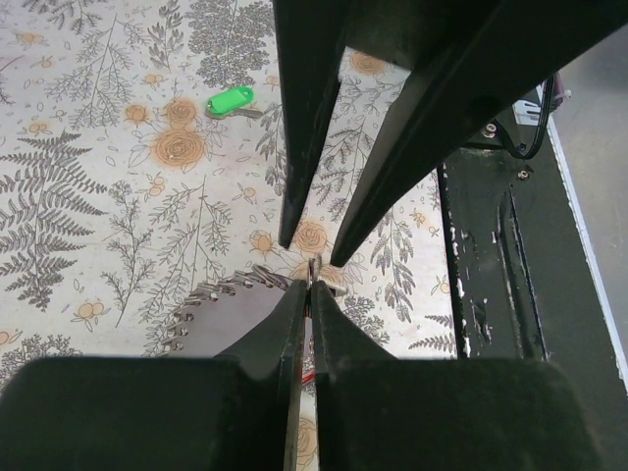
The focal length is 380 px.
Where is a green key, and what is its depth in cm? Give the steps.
Position in the image: (231, 100)
Endpoints: (207, 111), (253, 91)
Apparent size = √((253 - 207)² + (111 - 91)²) = 50 px
Actual size ≈ 4.9 cm
Distance from the camera = focal length × actual size / apparent size = 380 × 4.9 / 50 = 37.2 cm
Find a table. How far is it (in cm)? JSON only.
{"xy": [78, 196], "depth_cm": 30.1}
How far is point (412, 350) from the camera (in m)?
0.278
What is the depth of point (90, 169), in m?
0.313
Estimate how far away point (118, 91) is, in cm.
35.1
